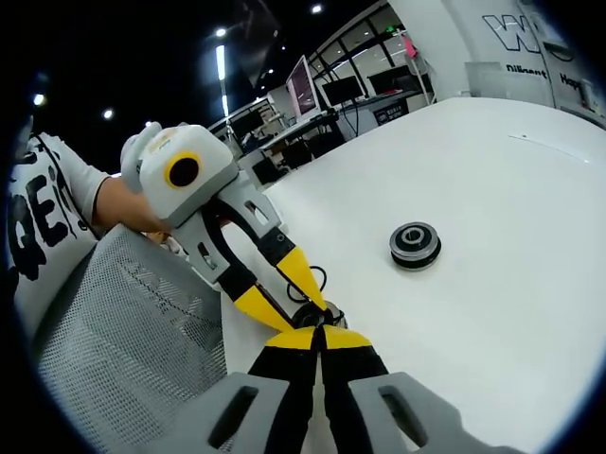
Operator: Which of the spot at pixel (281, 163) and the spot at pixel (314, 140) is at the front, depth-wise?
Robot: The spot at pixel (314, 140).
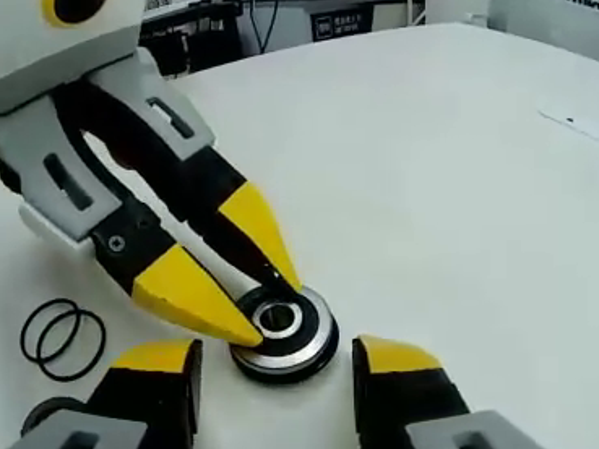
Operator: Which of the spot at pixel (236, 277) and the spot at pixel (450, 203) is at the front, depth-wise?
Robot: The spot at pixel (236, 277).
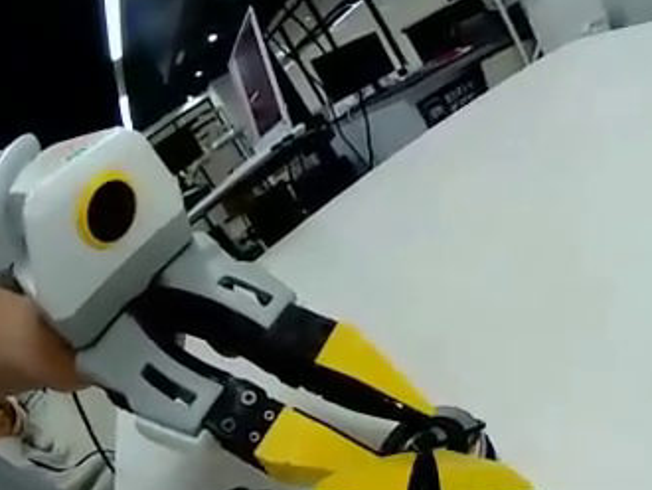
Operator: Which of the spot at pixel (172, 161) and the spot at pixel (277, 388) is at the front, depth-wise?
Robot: The spot at pixel (277, 388).
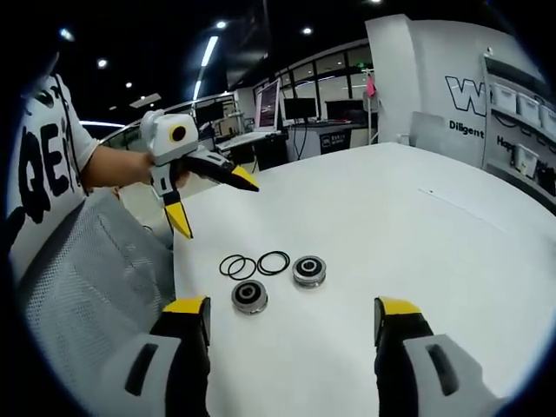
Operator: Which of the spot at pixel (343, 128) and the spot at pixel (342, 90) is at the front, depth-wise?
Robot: The spot at pixel (343, 128).
